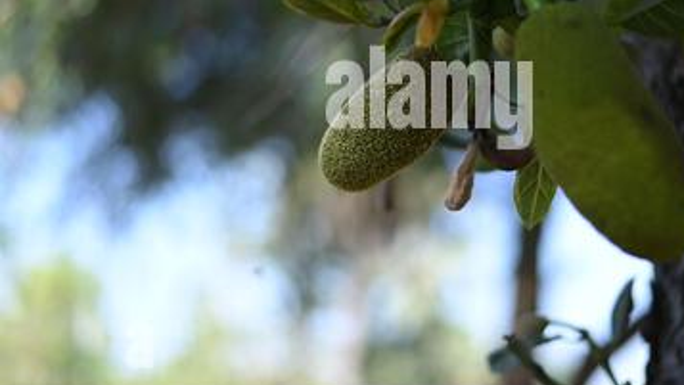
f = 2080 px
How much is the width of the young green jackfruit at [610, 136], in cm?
7.1cm
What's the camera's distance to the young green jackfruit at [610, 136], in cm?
115.6cm
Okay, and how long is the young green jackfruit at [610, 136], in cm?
15.7cm
